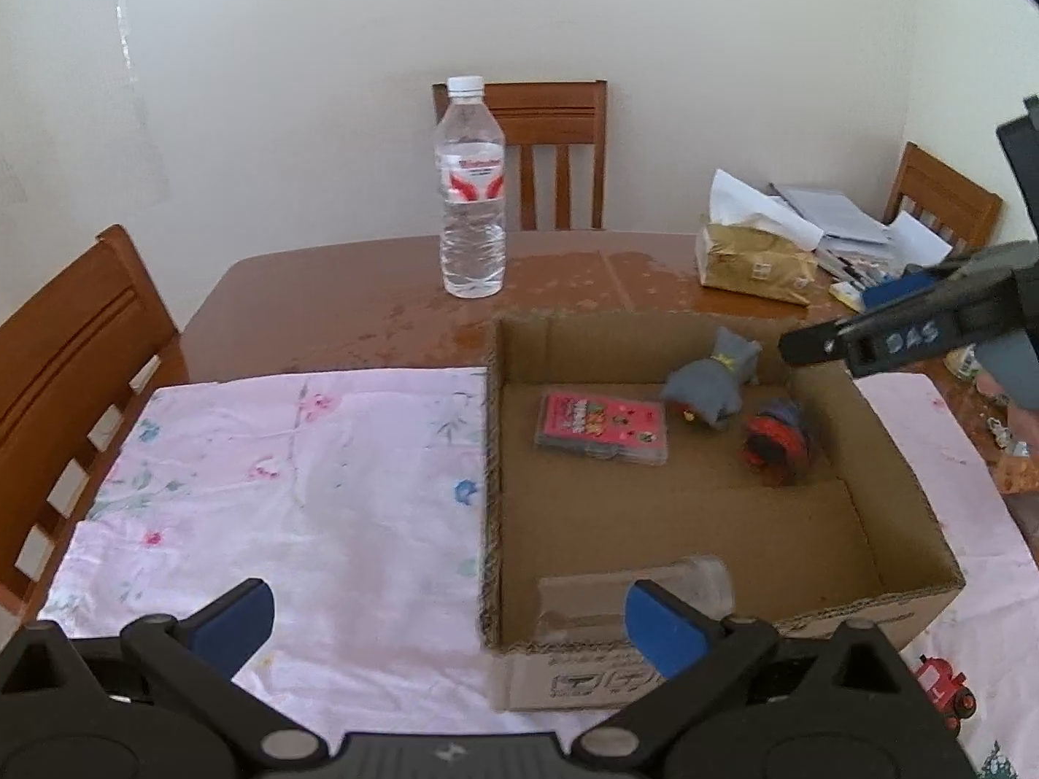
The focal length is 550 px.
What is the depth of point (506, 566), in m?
0.29
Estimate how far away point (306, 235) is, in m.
1.27
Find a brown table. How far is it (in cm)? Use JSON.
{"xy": [347, 316], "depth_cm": 52.2}
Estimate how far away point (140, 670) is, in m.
0.08
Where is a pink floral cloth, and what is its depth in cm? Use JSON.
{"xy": [282, 491], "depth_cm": 35.5}
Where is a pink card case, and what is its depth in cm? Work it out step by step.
Location: (603, 429)
Edge pixels: (539, 420), (666, 434)
Size in the image = sqrt((666 - 539)**2 + (434 - 420)**2) = 128 px
Actual size ~ 8.5 cm
Depth = focal length * actual size / size in the image = 550 * 8.5 / 128 = 36.5 cm
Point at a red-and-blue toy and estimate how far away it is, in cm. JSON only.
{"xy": [778, 440], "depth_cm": 29.5}
